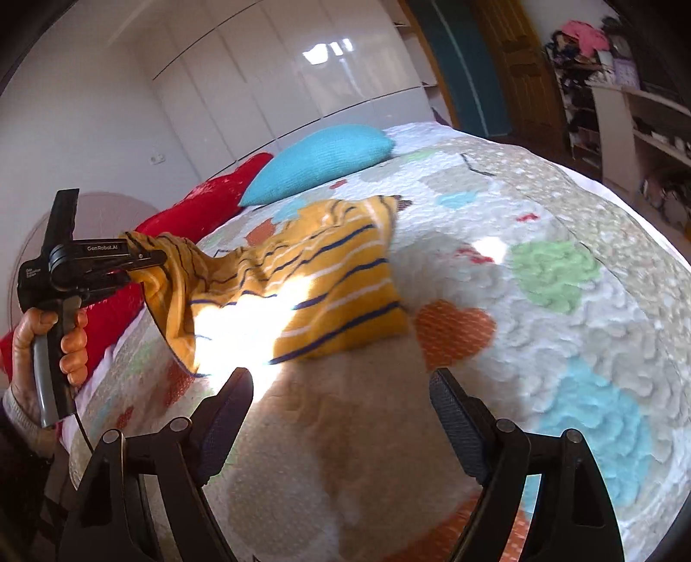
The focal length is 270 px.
> Find the depth of the quilt at [540, 345].
12.5 centimetres
> Which one's further back, pixel [216, 303] or the sweater at [320, 286]?
pixel [216, 303]
> Which of pixel [434, 196] and pixel [387, 271] is at the front, depth-wise?
pixel [387, 271]
> What's the depth to pixel [459, 379]?
13.9 centimetres
> Can you tell me whether pixel [252, 474] or pixel [410, 230] is closer to the camera?
pixel [252, 474]
> What's the range from the camera to pixel [516, 127]?
203.3 centimetres
